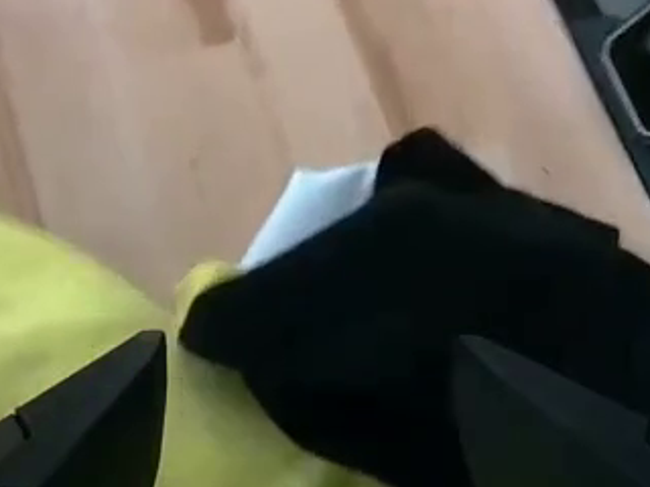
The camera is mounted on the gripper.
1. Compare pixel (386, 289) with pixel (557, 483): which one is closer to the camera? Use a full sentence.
Of pixel (386, 289) and pixel (557, 483), the lower depth value goes to pixel (557, 483).
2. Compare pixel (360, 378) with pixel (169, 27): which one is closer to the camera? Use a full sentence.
Of pixel (360, 378) and pixel (169, 27), the lower depth value goes to pixel (360, 378).
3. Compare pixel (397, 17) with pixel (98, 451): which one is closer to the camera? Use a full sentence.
Of pixel (397, 17) and pixel (98, 451), the lower depth value goes to pixel (98, 451).
